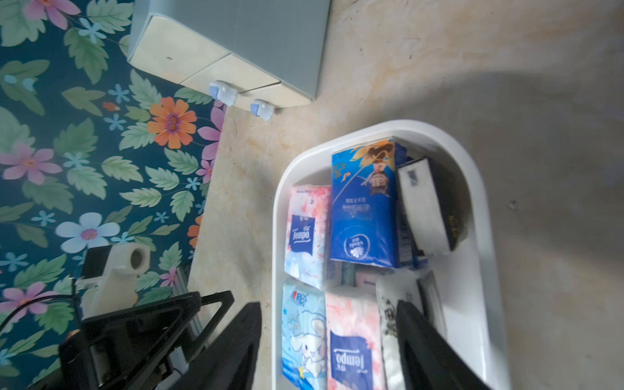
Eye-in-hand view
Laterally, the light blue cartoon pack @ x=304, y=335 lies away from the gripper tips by 0.5 inches left.
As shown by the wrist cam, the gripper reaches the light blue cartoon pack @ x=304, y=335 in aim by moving down.
